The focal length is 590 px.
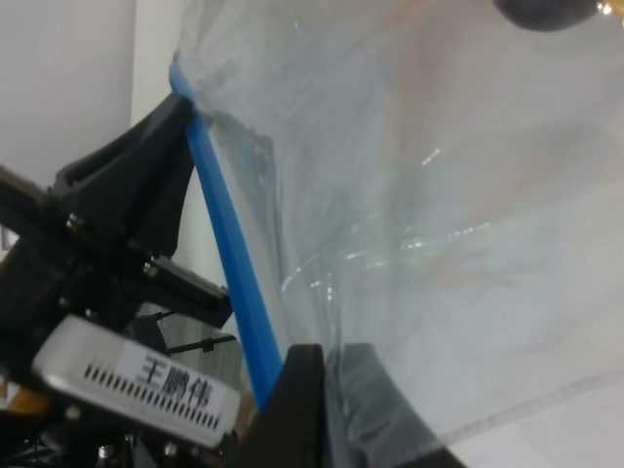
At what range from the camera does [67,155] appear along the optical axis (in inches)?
37.44

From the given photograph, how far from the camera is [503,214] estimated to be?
275 mm

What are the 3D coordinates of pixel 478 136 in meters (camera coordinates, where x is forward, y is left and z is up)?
(0.282, -0.080, 0.049)

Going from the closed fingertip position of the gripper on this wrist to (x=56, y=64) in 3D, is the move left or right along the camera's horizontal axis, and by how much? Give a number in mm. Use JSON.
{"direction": "left", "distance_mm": 369}

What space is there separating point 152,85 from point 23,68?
0.682 ft

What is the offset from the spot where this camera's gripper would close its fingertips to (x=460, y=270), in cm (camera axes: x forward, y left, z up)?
(16.9, -6.9, 1.5)

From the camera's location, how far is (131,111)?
0.928m

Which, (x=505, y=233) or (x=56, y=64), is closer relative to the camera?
(x=505, y=233)

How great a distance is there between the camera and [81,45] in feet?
2.772

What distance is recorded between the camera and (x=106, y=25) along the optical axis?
0.841 meters

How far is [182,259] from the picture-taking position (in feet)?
2.238

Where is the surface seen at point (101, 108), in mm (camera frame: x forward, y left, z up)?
(914, 321, 200)

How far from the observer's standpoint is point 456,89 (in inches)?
11.43

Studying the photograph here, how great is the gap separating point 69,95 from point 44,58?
0.063 meters

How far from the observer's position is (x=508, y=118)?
0.883 ft

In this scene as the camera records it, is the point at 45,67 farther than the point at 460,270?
Yes

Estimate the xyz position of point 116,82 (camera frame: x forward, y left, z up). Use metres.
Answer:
(0.892, 0.292, 0.235)

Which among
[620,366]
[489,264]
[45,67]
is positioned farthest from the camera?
[45,67]

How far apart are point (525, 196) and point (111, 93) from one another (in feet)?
2.546

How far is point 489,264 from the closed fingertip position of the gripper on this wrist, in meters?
0.179

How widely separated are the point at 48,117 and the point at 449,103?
0.771 metres

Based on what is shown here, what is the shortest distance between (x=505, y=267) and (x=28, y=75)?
2.607 ft

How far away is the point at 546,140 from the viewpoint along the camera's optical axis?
0.259 meters

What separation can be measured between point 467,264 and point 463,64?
0.097 meters

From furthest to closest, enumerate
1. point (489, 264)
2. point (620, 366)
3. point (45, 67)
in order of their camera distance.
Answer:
point (45, 67), point (489, 264), point (620, 366)

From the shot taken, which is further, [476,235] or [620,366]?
[476,235]
